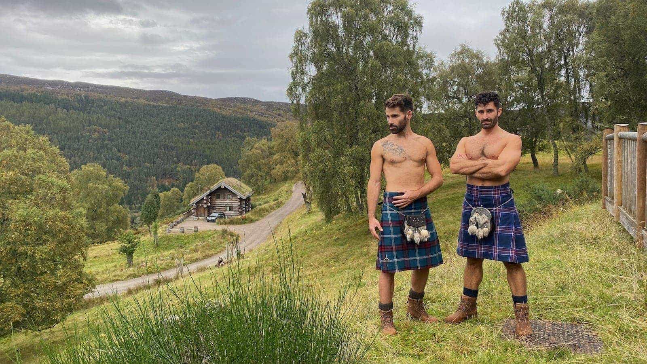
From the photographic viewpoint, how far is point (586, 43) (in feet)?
60.5

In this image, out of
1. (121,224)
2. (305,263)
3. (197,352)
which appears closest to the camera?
(197,352)

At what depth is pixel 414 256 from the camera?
3492 mm

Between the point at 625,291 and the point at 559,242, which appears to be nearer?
the point at 625,291

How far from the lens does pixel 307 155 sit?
1609 cm

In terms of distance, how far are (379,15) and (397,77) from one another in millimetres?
3259

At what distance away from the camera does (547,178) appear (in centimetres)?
2019

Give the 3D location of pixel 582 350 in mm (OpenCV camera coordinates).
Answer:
(2110, 1369, 2848)

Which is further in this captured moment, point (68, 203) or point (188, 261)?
point (188, 261)

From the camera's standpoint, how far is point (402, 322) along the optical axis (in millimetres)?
3797

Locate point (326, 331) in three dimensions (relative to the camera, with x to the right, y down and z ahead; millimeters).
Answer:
(21, 1021, 2395)

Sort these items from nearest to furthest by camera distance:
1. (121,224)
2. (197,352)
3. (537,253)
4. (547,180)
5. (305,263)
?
(197,352) → (537,253) → (305,263) → (547,180) → (121,224)

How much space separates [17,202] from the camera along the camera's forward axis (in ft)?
45.2

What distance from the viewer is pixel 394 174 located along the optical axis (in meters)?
3.59

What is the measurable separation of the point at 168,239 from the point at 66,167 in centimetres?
912

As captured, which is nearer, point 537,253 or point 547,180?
point 537,253

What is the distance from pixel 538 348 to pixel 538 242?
406 centimetres

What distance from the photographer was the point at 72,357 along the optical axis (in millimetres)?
1940

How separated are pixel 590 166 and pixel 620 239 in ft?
67.6

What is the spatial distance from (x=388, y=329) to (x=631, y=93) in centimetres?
1790

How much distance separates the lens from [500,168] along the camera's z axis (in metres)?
3.15

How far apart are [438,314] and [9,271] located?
15575 millimetres

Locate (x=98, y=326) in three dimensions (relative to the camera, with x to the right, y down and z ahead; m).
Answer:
(-1.27, 0.82, 1.98)
